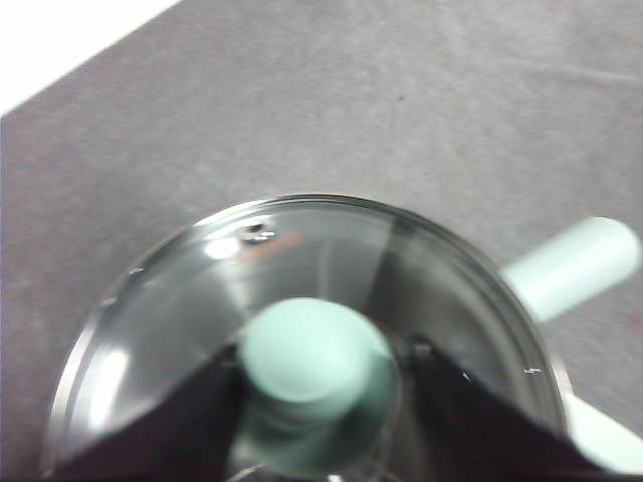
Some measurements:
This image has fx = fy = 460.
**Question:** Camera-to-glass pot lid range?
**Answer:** Around 18.4 cm

